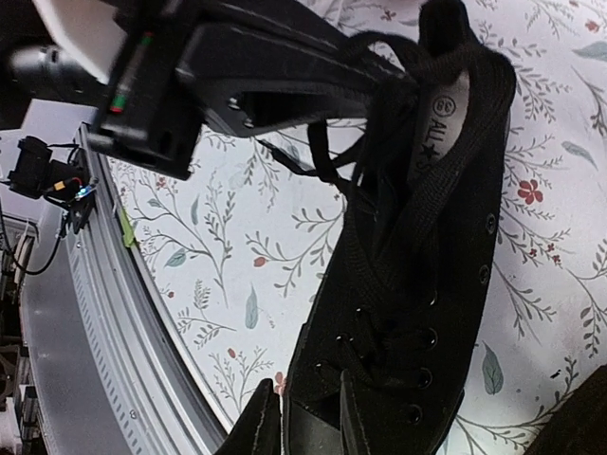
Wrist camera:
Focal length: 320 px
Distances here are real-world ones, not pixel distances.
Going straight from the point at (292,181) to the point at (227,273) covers 0.084m.
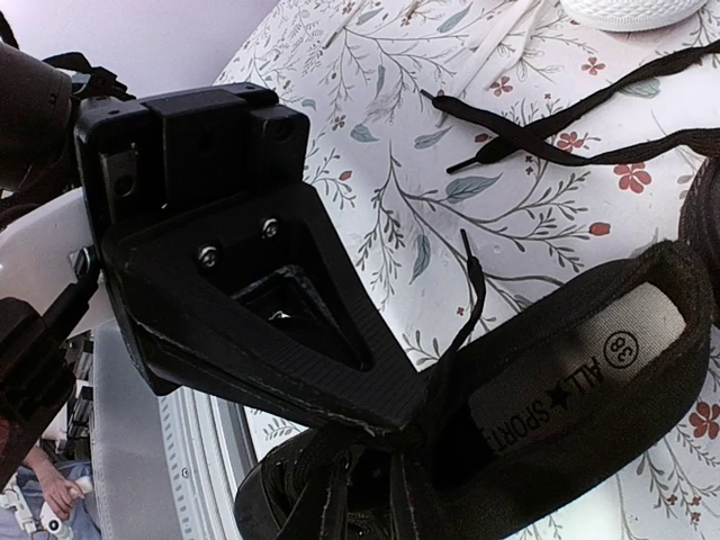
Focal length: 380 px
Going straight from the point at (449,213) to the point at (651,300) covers 0.114m.
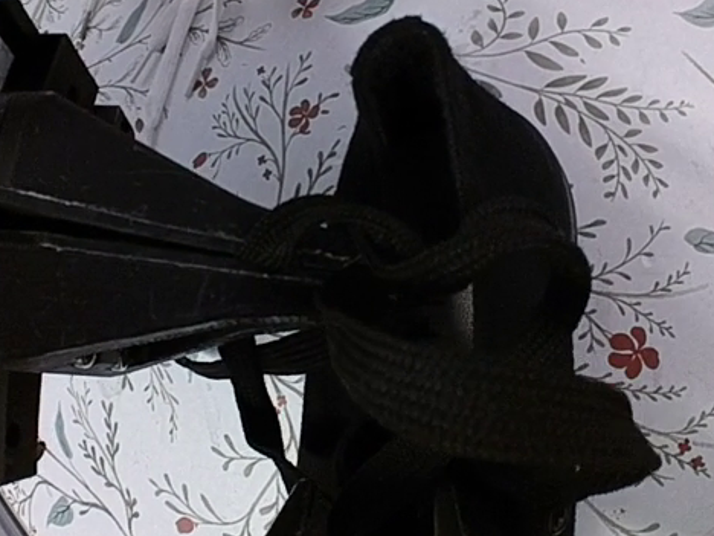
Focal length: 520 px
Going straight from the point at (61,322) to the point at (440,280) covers 0.059m.
